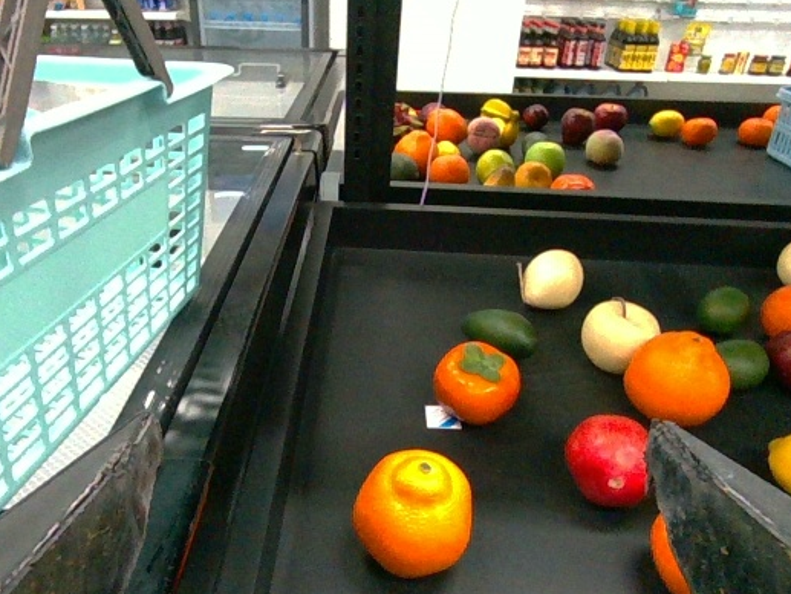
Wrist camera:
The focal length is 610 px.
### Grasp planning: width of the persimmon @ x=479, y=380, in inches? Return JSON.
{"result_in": 3.3}

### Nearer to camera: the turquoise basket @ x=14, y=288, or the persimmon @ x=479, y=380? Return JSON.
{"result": "turquoise basket"}

